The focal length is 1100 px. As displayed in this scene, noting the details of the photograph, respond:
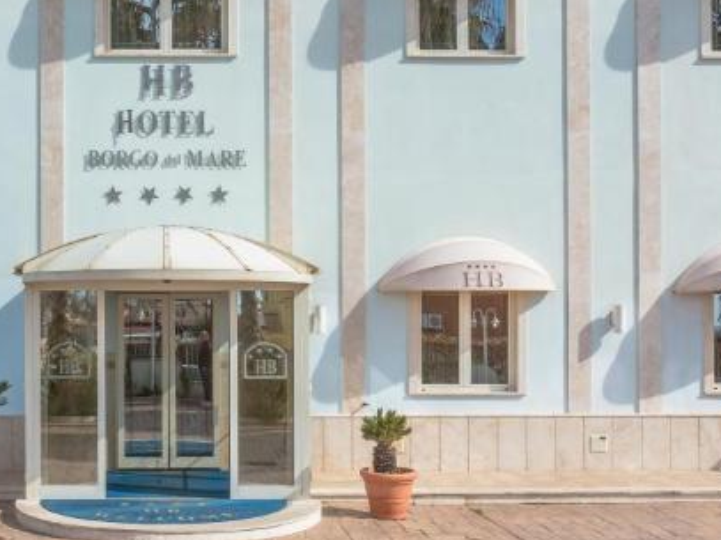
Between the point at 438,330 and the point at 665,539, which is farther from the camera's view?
the point at 438,330

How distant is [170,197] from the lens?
46.5ft

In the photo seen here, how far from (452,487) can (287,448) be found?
215cm

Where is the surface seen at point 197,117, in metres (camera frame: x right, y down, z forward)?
(-2.13, -1.99, 14.11)

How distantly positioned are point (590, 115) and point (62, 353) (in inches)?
294

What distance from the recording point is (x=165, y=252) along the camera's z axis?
12.5m

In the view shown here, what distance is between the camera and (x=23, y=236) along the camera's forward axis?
14012 millimetres

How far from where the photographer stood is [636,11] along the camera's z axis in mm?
14751

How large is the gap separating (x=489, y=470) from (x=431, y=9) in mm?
6058

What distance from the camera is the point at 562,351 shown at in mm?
14836

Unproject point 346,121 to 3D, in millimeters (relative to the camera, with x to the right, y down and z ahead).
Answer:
(-193, -1946, 14270)

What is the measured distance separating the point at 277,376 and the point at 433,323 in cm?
263

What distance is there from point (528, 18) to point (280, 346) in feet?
18.2

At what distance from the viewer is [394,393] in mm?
14552

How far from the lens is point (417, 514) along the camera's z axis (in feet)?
42.5

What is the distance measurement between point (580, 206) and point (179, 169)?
528 cm

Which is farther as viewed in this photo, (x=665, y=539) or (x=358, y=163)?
(x=358, y=163)

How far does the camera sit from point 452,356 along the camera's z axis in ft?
48.3

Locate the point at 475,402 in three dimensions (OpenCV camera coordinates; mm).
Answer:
(1463, 1693, 14688)

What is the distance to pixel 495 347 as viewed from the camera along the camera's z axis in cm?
1484
